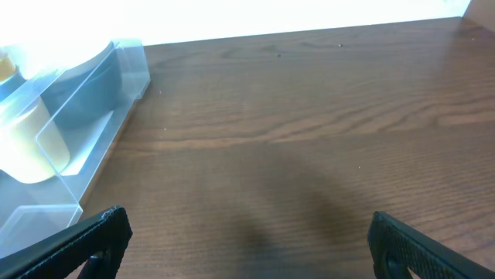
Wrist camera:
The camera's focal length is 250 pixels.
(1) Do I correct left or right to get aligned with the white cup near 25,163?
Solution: Left, that's it.
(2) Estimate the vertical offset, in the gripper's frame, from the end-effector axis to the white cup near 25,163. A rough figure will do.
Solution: Move the gripper 6 cm down.
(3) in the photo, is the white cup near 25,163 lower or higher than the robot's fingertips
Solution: The white cup near 25,163 is higher in the photo.
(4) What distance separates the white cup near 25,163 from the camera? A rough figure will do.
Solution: 26 cm from the camera.
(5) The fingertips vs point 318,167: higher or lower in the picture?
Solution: The fingertips are lower in the picture.
